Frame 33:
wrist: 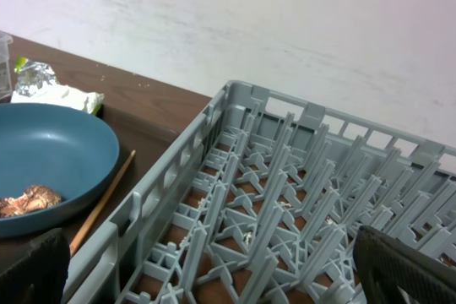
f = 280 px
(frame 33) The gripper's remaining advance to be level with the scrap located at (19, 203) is six inches.
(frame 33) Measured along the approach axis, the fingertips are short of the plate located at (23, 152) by nine inches.
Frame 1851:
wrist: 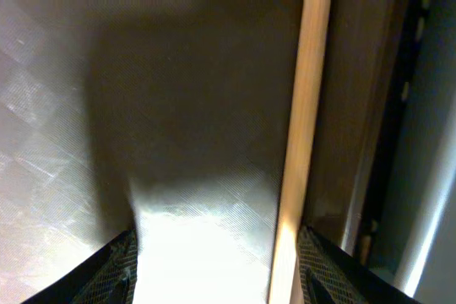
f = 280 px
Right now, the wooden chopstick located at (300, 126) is two inches from the gripper tips.
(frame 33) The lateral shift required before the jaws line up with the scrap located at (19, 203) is eight inches left.
